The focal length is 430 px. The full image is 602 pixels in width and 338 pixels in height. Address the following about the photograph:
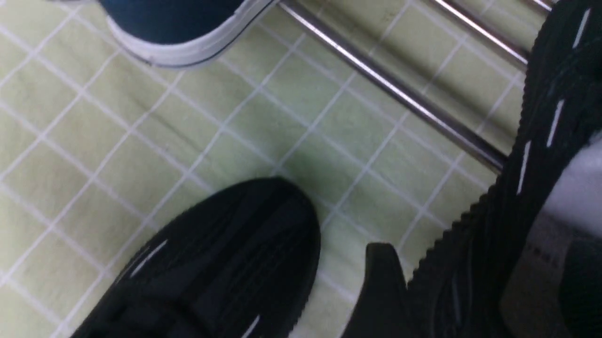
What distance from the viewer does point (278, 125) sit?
320 mm

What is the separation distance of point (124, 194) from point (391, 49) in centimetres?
22.9

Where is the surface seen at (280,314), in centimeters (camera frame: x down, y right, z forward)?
(8.2, -1.8, 25.5)

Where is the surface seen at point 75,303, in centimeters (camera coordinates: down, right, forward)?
(8.4, -15.6, 28.5)

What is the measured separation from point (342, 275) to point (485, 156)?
0.135m

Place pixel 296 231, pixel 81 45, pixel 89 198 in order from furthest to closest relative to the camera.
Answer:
pixel 81 45 > pixel 89 198 > pixel 296 231

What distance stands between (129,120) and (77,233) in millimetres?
88

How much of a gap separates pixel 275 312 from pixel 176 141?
0.480 feet

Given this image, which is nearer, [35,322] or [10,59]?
[35,322]

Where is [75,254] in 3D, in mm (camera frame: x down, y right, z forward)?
(53, -161, 293)

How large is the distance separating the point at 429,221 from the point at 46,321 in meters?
0.266

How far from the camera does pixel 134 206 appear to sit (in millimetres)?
302

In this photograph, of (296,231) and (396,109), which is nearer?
(296,231)

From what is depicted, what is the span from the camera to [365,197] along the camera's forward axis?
307mm

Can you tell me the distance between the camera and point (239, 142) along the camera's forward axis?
12.43 inches

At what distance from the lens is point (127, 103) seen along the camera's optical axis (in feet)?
1.056

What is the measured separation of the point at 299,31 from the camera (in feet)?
1.117

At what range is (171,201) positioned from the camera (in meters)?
0.303

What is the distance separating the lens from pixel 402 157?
1.033 feet

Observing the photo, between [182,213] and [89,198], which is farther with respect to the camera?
[89,198]

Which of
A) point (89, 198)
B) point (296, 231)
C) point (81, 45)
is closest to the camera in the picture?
point (296, 231)

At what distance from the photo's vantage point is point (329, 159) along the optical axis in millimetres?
314

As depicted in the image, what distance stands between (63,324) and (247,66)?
0.221m
